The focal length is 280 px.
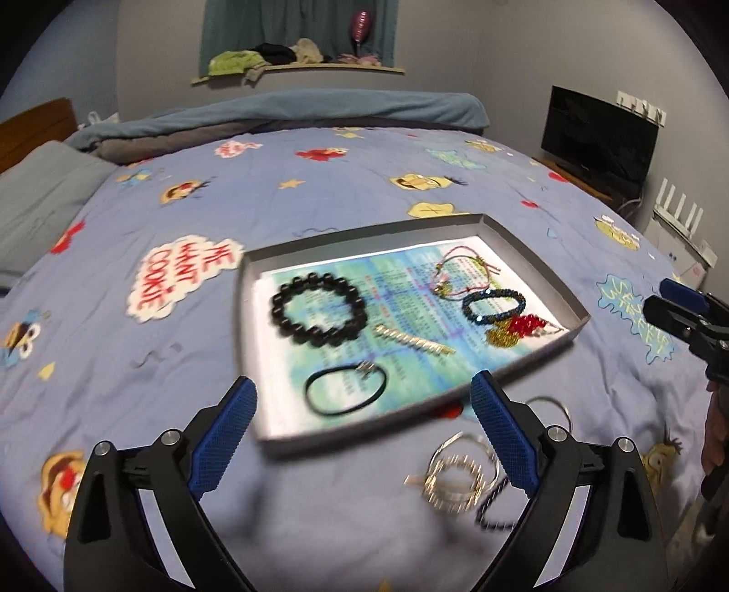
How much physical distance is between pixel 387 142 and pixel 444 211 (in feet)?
1.521

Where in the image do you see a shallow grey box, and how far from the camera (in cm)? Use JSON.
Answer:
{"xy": [253, 275], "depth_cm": 26.8}

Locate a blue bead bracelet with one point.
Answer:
[492, 304]

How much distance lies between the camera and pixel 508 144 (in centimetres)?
163.7

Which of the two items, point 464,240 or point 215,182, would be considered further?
point 215,182

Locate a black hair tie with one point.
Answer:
(346, 394)

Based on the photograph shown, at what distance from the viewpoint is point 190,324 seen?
227mm

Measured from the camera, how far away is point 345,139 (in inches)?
29.05

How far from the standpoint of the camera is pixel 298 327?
220mm

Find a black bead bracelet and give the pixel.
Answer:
(319,310)

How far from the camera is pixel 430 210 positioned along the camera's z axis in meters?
0.389

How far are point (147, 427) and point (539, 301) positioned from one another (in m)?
0.383

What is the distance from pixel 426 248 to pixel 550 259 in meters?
0.183

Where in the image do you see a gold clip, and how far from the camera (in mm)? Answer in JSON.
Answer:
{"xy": [413, 339], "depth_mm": 225}

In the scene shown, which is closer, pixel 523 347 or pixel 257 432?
pixel 257 432

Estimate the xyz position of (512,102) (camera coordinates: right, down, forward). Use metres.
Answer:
(1.077, -1.436, 1.442)

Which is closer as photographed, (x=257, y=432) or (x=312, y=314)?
(x=257, y=432)

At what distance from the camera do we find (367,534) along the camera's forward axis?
12.0 cm

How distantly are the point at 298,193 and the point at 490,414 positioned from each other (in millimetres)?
438

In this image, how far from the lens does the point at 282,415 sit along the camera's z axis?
174mm

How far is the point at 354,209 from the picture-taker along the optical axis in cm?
39.1

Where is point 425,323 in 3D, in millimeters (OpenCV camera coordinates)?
(53, 19, 240)
